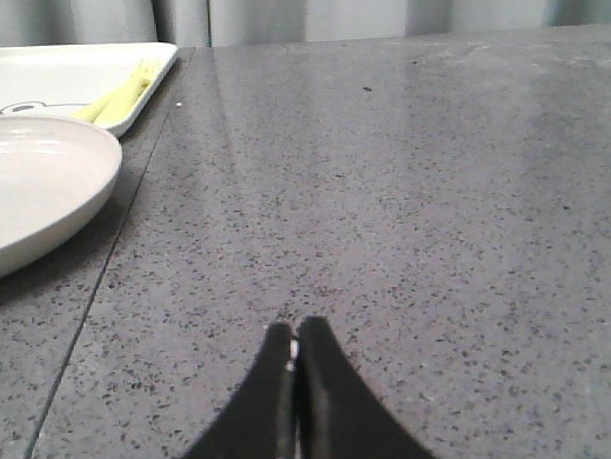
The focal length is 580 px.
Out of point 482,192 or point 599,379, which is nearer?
point 599,379

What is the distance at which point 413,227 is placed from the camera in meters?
0.297

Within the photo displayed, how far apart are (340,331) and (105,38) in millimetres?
544

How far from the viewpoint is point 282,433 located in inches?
3.02

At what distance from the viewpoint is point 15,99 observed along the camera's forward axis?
492mm

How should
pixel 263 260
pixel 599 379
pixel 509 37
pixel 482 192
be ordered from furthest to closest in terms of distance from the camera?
pixel 509 37
pixel 482 192
pixel 263 260
pixel 599 379

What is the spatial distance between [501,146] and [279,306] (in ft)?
0.696

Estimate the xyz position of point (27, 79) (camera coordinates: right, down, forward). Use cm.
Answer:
(-26.2, -14.1, 53.8)

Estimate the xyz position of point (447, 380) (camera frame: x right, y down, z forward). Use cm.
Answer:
(5.0, 5.3, 20.8)

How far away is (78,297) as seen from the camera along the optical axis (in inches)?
10.04

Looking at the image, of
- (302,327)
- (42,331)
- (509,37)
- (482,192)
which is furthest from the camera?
(509,37)

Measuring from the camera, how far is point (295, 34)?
2.240 feet

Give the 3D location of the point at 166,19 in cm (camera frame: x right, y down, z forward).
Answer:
(-15.9, -24.0, 65.2)

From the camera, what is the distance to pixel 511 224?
0.298 m

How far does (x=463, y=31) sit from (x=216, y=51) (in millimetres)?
300

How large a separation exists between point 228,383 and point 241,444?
0.461 feet

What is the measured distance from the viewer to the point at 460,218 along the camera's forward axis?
303 millimetres

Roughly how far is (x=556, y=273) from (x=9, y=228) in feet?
0.878

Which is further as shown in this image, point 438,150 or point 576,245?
point 438,150

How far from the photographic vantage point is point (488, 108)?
44.1cm

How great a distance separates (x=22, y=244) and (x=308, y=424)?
201 mm

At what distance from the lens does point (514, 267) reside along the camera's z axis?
0.265 meters

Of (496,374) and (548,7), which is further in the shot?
(548,7)
